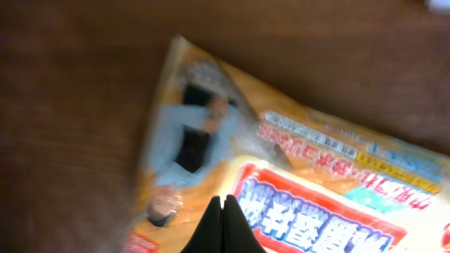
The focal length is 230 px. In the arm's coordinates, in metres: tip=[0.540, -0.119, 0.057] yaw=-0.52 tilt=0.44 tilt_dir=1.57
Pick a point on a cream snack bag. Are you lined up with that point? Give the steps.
Cream snack bag: at (339, 190)
Spot straight below the gripper: (243, 172)
Offset right in the picture ≈ 0.059 m
Offset up in the picture ≈ -0.007 m
Picture right, in the arm's axes = (cos(yaw), sin(yaw)) = (cos(-0.52), sin(-0.52)) = (0.868, -0.497)
Picture up, in the arm's axes = (-sin(yaw), cos(yaw)) = (0.497, 0.868)
Move = offset right · picture right + offset up · picture up = 0.059 · (0.868, -0.497) + (-0.007) · (0.497, 0.868) = (0.048, -0.035) m
Goal = tip + move = (0.540, -0.119) + (0.048, -0.035) = (0.588, -0.154) m
Length of the move = √(0.048² + (-0.035)²) = 0.059 m
Lined up (within 0.02 m)? 0.059 ≥ 0.02, so no
